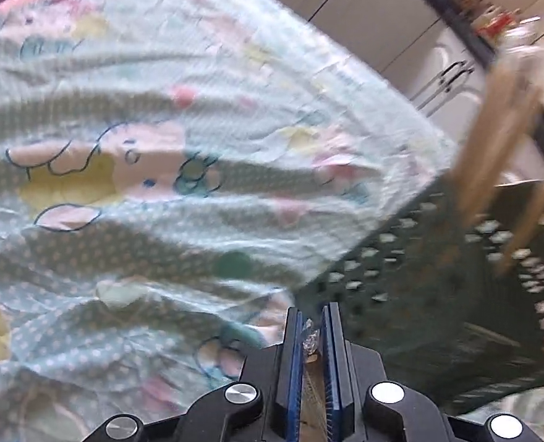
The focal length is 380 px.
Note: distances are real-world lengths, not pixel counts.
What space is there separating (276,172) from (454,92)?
1083 mm

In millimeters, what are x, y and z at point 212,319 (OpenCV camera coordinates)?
(-30, 49, 187)

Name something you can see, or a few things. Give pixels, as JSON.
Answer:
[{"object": "green utensil basket", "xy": [437, 295]}]

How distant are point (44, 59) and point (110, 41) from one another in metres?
0.063

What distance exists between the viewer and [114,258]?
0.172 m

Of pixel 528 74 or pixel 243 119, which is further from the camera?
pixel 243 119

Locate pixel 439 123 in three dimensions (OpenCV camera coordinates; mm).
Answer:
(528, -317, 1109)

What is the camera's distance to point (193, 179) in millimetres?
228

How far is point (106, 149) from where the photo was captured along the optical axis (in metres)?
0.200

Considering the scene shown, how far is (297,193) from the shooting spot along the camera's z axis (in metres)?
0.282

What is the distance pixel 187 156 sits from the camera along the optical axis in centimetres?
23.3

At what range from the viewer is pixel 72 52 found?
0.736ft

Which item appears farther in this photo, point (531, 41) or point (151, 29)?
point (151, 29)

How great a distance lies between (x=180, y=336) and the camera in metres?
0.172

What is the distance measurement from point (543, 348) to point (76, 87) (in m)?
0.326

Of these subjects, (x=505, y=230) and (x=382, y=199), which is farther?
(x=382, y=199)

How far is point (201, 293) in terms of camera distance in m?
0.192

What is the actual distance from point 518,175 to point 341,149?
644 millimetres
